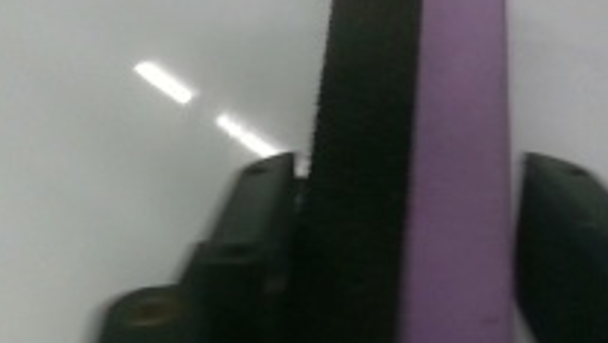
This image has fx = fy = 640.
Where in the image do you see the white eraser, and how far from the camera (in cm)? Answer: can't see any white eraser
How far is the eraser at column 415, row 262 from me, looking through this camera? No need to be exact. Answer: 9 cm
